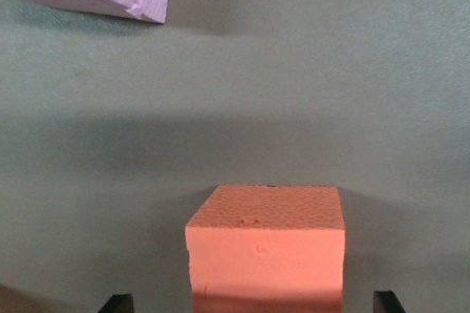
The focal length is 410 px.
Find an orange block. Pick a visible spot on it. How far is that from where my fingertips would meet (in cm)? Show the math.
Where the fingertips would meet: pixel (254, 297), depth: about 16.4 cm
Orange block: pixel (265, 245), depth: about 14.8 cm
Ahead = object depth - fingertip depth = 14.8 - 16.4 = -1.6 cm
Right of the fingertips: about 0.5 cm
Down from the fingertips: about -2.5 cm
Distance = sqrt(ahead^2 + right^2 + down^2) = sqrt((-1.6)^2 + 0.5^2 + (-2.5)^2) = 3.0 cm
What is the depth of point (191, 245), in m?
0.150
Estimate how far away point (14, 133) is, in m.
0.211
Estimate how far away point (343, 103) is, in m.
0.196
